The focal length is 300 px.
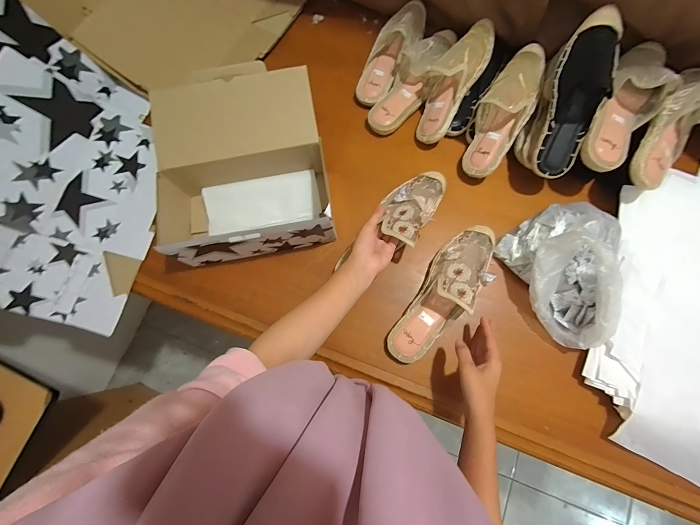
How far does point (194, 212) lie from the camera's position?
64.8 cm

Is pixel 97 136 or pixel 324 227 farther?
pixel 97 136

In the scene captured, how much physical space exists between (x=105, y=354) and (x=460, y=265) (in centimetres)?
148.1

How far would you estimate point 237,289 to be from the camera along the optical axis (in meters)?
0.584

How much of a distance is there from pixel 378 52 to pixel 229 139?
387mm

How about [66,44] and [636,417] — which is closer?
[636,417]

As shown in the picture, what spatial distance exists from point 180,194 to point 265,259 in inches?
7.83

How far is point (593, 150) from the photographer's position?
50.3 cm

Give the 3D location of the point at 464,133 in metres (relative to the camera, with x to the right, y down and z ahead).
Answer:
(0.233, -0.261, 0.616)

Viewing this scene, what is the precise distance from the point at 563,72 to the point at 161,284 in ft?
2.630

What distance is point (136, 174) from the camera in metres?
0.646

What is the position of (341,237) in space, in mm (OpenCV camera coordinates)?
(-16, -48, 589)

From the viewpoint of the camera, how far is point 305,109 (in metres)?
0.529

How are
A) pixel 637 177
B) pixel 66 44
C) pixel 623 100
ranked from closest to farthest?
pixel 637 177 → pixel 623 100 → pixel 66 44

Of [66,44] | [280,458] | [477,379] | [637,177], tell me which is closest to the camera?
[280,458]

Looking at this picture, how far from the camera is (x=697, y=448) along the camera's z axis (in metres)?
0.447

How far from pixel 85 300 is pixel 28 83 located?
16.21 inches

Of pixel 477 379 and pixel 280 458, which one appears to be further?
pixel 477 379

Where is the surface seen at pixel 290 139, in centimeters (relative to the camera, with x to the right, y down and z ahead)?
(-10.4, -21.3, 52.7)

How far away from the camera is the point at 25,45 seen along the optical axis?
55.9 centimetres

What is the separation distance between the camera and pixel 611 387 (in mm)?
467

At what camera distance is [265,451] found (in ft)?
0.603

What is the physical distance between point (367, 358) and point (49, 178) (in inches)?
27.69
